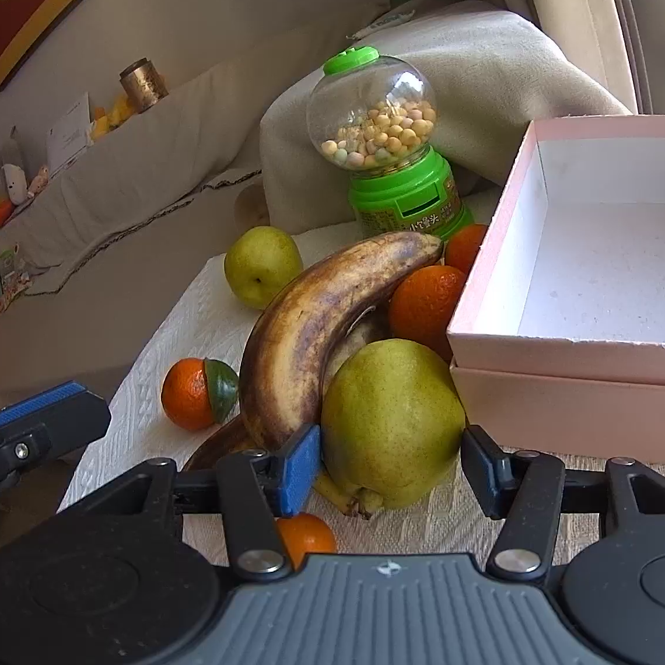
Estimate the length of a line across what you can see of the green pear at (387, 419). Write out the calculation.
True span ≈ 6.1 cm
Endpoints: (361, 348), (417, 500)
Span in the image = √((417 - 361)² + (500 - 348)²) = 162 px
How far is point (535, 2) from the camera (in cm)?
34.8
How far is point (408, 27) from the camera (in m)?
0.43
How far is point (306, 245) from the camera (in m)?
0.38
